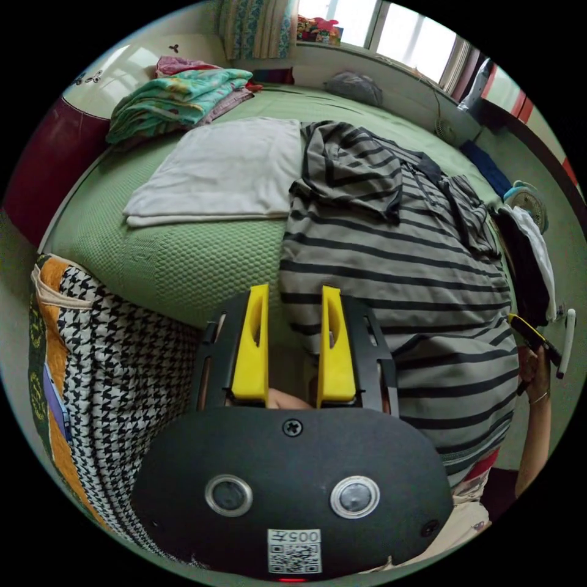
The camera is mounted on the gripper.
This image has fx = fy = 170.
The point at (367, 177) appears at a camera distance of nine inches.
The estimated depth of the point at (408, 265) from the camera is nine inches.
From the lens, the point at (419, 186) is about eleven inches away.
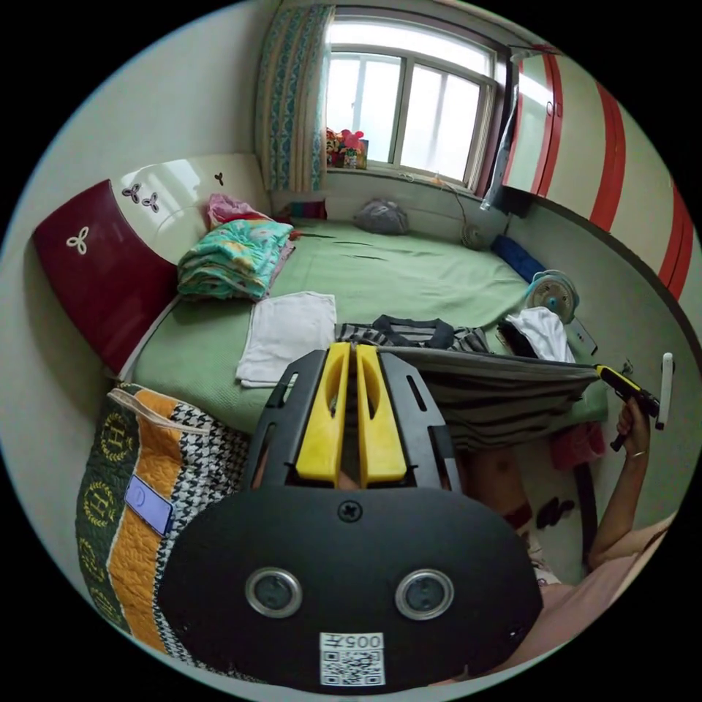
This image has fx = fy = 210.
The point at (216, 199) appears at a camera distance of thirty-one inches.
The estimated depth of the point at (453, 241) from the camera is sixty-four inches.
From the lens, the point at (493, 243) is about sixty-five inches away.
